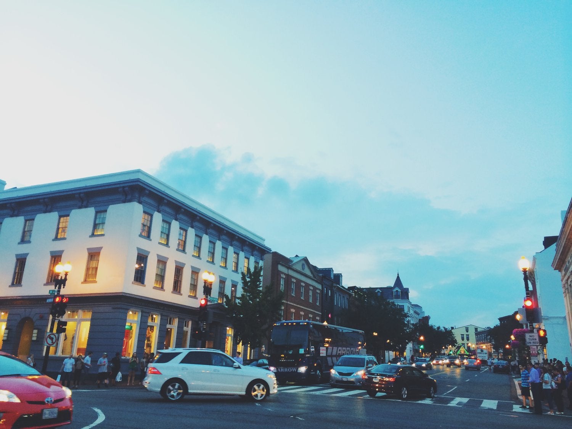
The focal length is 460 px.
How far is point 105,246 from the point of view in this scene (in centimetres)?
3000

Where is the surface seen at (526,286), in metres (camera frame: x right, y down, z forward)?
(10.64, 3.21, 20.56)

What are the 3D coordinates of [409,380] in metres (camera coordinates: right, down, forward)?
(5.57, 7.50, 20.94)

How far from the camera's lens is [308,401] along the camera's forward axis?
56.4 ft

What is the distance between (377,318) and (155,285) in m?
37.3

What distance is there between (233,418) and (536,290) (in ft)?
172

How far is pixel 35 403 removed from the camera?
23.6 feet

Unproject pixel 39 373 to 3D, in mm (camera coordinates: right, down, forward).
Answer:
(-4492, 2909, 8469)

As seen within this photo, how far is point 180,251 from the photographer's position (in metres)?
34.2

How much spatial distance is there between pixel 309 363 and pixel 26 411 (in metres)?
23.2

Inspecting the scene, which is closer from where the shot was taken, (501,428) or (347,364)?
(501,428)

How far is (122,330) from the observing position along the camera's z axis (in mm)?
28266

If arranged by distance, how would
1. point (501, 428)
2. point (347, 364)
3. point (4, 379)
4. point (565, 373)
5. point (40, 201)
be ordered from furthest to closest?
point (40, 201)
point (347, 364)
point (565, 373)
point (501, 428)
point (4, 379)

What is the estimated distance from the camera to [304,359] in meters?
28.5

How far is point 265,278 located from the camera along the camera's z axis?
155ft

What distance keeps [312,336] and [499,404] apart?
1187cm

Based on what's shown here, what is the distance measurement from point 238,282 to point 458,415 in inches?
1090

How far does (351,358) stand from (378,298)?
1512 inches

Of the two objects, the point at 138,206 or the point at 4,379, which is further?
the point at 138,206

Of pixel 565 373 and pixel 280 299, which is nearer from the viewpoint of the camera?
pixel 565 373

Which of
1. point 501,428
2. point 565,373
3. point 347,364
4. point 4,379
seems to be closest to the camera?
point 4,379

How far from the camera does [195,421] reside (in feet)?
36.4

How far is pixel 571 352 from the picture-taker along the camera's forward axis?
34594 millimetres
